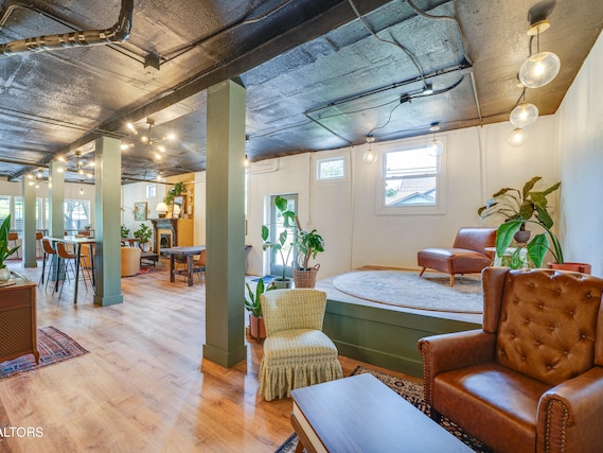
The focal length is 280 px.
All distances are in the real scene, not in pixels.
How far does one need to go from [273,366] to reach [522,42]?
132 inches

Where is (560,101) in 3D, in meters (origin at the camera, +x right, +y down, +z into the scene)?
(3.26, -1.59, 3.70)

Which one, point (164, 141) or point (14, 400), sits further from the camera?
point (164, 141)

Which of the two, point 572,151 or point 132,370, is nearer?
point 132,370

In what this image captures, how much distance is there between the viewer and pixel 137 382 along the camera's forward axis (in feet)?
7.37

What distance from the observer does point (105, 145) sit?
4.20 meters

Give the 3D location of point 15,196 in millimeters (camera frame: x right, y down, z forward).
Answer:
(-9702, -1003, 8866)

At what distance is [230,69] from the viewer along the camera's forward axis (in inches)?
102

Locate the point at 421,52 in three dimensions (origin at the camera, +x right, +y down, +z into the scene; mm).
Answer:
(1073, -1570, 2567)

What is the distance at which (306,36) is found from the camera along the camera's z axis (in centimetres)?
214

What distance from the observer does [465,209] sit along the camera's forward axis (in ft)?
15.3

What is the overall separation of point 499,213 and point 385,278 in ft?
6.82

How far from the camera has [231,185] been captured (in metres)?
2.57

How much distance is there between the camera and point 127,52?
8.02 ft

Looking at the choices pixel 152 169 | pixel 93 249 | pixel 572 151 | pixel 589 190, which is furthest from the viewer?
pixel 152 169

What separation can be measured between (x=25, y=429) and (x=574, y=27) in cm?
485

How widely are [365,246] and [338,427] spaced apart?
451cm

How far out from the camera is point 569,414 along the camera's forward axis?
45.8 inches

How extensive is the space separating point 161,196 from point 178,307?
247 inches

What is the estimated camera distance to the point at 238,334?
8.70 ft

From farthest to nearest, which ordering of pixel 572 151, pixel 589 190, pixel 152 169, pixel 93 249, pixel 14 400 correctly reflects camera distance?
1. pixel 152 169
2. pixel 93 249
3. pixel 572 151
4. pixel 589 190
5. pixel 14 400

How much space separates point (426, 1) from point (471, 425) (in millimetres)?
2636

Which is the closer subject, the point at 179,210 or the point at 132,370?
the point at 132,370
